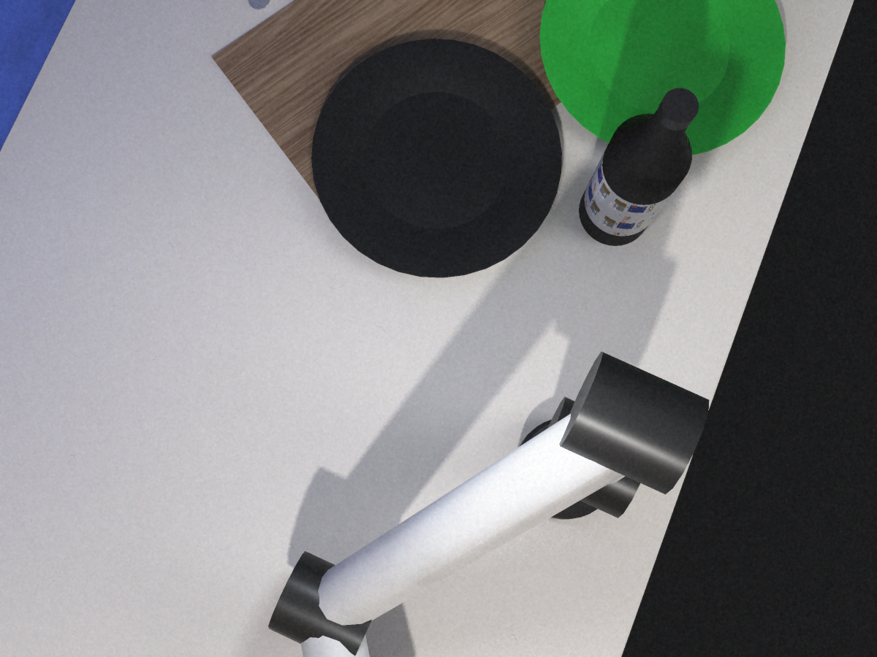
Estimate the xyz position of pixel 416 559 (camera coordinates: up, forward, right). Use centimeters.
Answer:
(-19.1, 93.1, -1.8)

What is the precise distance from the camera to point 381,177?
47.29 inches

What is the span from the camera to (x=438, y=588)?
113.1 centimetres

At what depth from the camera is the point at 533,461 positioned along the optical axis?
33.40 inches

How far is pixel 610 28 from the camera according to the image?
4.065 feet

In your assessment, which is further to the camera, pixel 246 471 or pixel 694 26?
pixel 694 26

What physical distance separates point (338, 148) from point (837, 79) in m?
1.374

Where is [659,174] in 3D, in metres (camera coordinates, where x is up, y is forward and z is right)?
(0.136, 0.997, 0.195)

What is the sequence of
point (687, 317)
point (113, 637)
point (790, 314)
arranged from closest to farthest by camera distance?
point (113, 637)
point (687, 317)
point (790, 314)

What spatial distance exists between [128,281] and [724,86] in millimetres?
672

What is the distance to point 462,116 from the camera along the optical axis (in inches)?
47.87

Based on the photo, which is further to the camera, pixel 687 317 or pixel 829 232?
pixel 829 232

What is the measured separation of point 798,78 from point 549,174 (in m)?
0.303

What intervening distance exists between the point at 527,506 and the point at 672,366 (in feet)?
1.235

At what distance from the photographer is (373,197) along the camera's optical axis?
3.924ft

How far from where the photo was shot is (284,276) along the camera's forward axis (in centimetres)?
118.5

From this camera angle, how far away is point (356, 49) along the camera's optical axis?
1.231 metres
